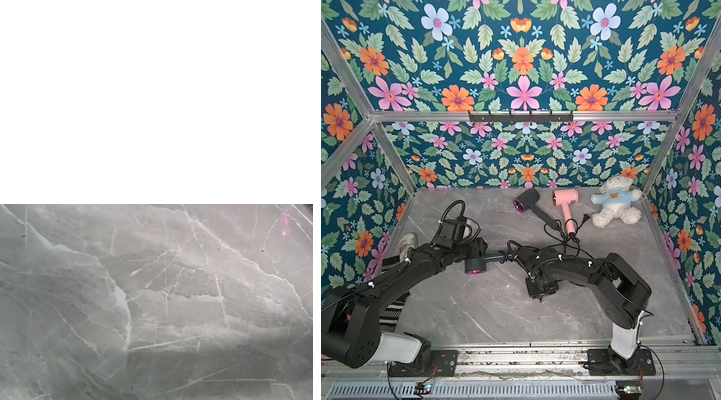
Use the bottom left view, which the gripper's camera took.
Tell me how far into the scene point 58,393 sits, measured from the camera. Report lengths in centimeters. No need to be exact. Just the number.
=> 17
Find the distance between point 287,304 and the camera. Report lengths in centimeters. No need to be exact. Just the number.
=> 26
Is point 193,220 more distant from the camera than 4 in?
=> yes
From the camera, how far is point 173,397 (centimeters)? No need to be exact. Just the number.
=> 19
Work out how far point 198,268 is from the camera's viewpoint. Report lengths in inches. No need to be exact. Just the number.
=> 9
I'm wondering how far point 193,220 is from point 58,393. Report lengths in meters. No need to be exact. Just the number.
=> 0.19
